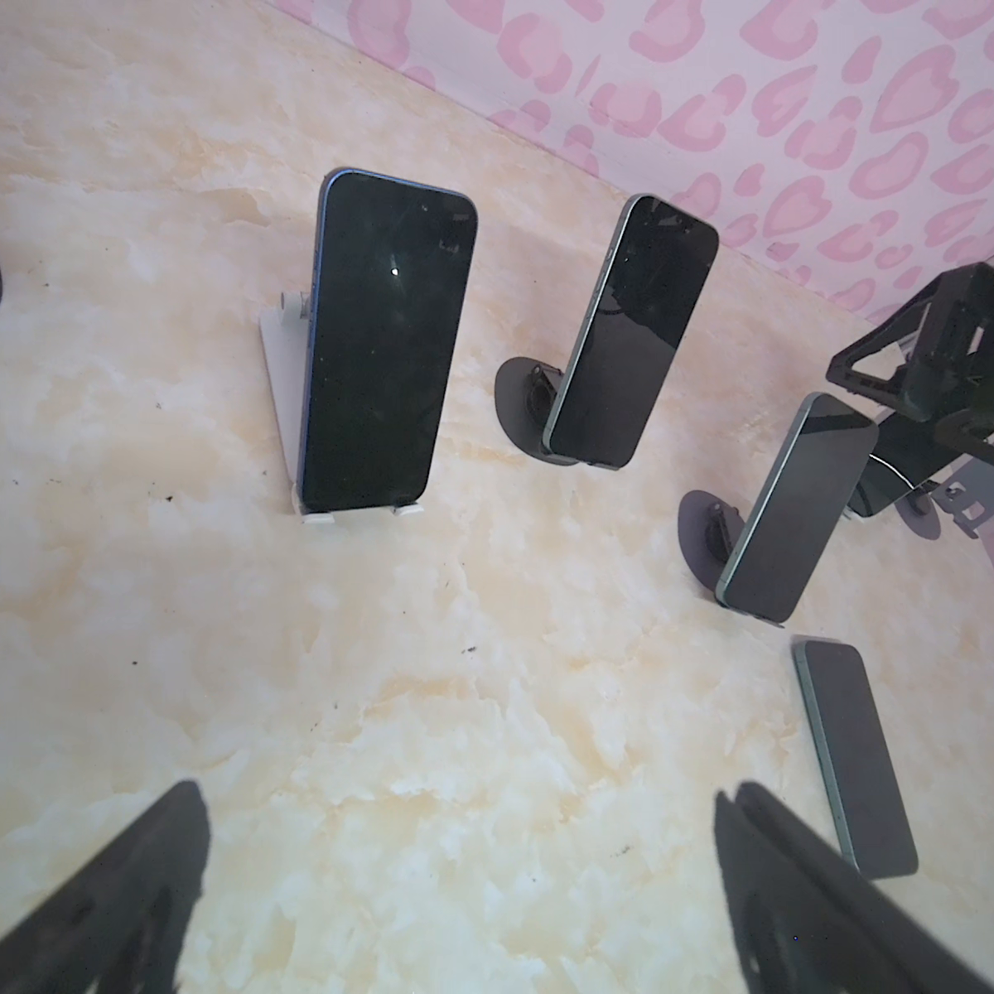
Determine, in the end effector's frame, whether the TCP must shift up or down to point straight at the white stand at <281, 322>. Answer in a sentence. It's up in the gripper's frame.
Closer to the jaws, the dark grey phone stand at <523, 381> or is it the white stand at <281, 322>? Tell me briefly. Looks like the white stand.
